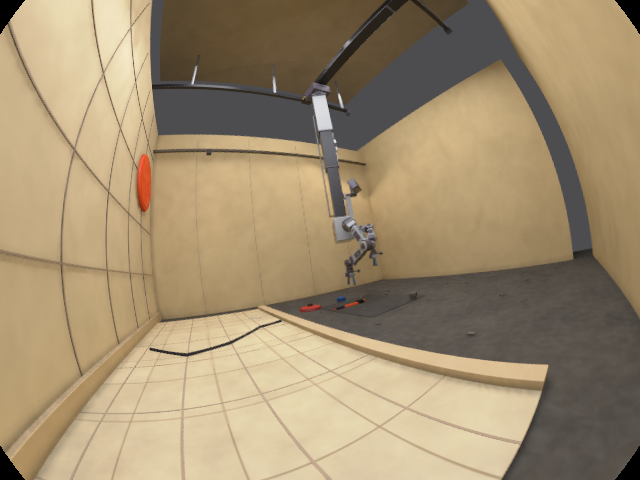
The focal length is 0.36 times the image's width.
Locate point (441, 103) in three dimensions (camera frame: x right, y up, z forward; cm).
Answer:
(158.3, 177.8, 232.5)

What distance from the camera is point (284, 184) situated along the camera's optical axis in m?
2.998

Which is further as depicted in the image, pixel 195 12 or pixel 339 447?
pixel 195 12

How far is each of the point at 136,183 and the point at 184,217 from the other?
2.703 feet

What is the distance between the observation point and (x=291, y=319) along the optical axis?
5.039 ft

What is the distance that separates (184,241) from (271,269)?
1.092 metres

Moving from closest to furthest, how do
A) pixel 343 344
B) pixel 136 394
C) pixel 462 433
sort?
pixel 462 433, pixel 136 394, pixel 343 344

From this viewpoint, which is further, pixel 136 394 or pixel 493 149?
pixel 493 149

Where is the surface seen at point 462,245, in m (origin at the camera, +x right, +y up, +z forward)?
(1.706, -0.066, 2.381)

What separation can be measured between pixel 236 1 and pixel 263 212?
8.991 ft

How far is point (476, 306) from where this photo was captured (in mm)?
1094

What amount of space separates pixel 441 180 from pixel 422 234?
2.539ft

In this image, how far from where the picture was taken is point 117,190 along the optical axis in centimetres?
105.5

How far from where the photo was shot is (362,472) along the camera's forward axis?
0.250 meters

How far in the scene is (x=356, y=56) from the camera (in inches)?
106.43

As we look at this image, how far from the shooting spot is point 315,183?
3.248 m

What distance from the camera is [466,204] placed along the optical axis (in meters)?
2.290

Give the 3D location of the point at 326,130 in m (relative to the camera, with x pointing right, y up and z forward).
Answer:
(0.067, 1.123, 2.169)

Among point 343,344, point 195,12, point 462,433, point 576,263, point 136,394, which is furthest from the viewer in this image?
point 195,12

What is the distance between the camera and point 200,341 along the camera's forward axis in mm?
1197

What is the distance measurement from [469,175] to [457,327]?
2069 millimetres

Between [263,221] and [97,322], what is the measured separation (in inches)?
88.06

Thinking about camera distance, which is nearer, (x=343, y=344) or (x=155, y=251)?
(x=343, y=344)
